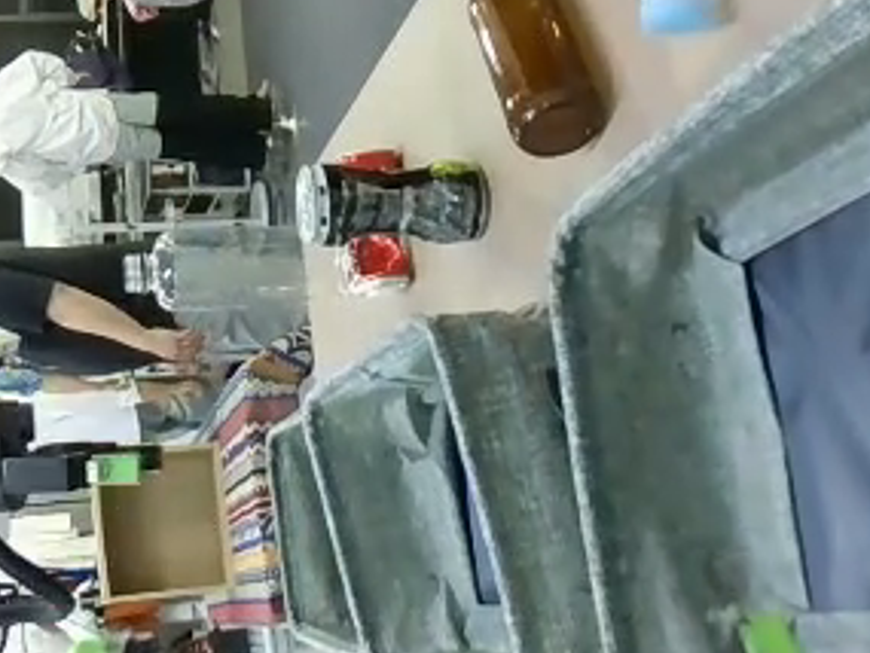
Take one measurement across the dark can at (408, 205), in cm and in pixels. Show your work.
Real size ~ 13.5 cm
Opposite edges: (297, 205), (489, 205)
Size in the image = 489 - 297 = 192 px
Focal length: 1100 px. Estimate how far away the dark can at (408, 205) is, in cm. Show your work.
Distance from the camera = focal length * real size / size in the image = 1100 * 13.5 / 192 = 77.3 cm
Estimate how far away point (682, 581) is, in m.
0.47
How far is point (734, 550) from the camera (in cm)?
48.5
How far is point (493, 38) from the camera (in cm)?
62.3
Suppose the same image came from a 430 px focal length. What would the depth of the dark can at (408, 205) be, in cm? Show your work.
Distance from the camera = focal length * real size / size in the image = 430 * 13.5 / 192 = 30.2 cm
